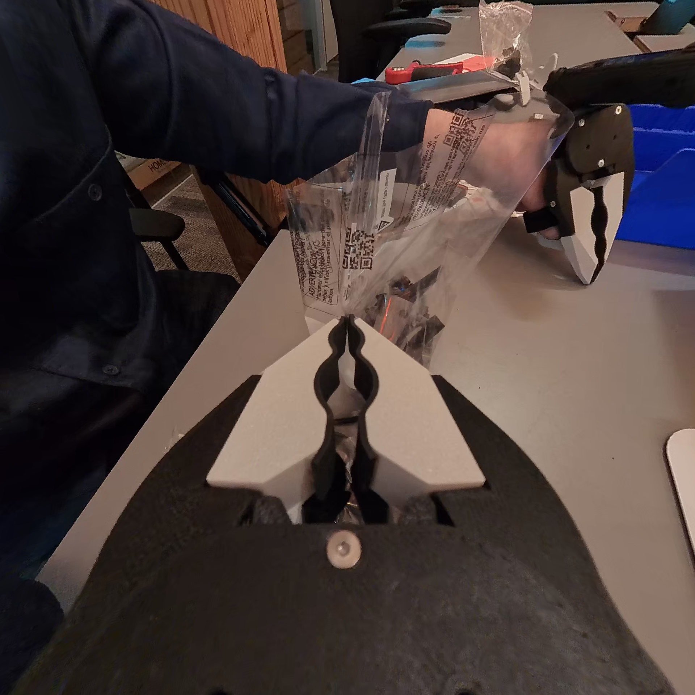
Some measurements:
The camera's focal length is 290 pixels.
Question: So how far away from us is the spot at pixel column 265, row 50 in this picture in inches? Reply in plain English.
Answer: Estimated at 19.0 inches.

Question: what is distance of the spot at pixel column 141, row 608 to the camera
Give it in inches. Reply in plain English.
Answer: Close to 1.7 inches.

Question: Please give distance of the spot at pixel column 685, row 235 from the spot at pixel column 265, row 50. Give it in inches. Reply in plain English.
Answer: That's roughly 25.7 inches.

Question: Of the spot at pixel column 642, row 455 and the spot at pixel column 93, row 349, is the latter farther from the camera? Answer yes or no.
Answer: yes

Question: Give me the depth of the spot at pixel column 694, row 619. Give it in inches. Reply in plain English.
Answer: The depth is 6.6 inches.

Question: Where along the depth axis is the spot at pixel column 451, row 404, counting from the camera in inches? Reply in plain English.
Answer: Depth: 3.3 inches.

